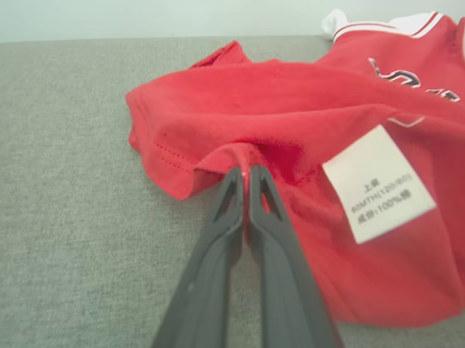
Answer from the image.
depth of the white care label = 0.101 metres
required jaw opening for the white care label = 0.026 metres
